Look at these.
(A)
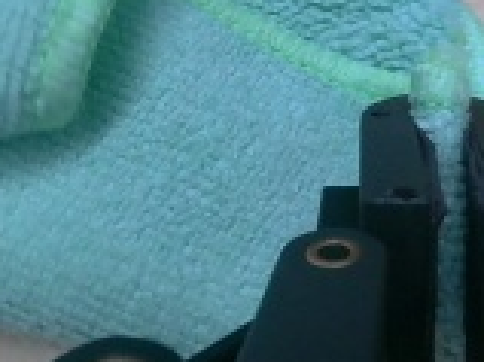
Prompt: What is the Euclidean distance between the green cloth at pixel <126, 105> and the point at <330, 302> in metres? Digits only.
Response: 0.060

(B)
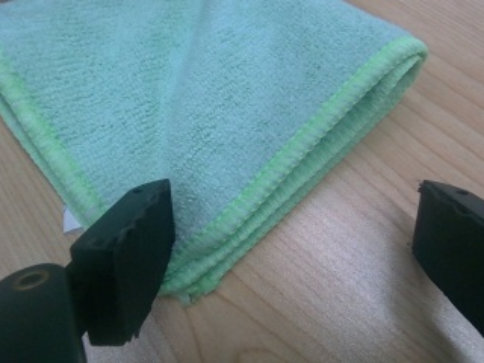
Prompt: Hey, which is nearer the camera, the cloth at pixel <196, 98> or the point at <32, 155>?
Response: cloth at pixel <196, 98>

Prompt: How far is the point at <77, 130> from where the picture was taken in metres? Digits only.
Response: 0.106

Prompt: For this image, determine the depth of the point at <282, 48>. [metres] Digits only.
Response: 0.101

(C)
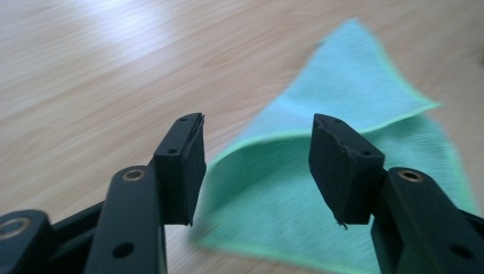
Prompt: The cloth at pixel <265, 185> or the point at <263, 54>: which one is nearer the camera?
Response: cloth at pixel <265, 185>

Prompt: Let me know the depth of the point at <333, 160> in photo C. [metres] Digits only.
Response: 0.088

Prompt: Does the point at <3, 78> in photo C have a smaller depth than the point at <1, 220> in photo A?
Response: No

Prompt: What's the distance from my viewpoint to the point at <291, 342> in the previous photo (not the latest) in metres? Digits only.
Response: 0.093

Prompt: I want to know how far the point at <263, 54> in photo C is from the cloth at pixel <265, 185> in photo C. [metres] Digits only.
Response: 0.145

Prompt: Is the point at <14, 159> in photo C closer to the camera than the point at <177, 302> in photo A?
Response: No

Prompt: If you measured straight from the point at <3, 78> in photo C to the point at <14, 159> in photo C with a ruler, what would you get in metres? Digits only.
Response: 0.088

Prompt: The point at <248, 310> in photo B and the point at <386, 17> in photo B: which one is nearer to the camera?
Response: point at <248, 310> in photo B

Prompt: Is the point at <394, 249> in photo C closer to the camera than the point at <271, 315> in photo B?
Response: Yes

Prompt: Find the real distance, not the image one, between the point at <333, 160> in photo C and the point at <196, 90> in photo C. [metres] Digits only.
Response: 0.171

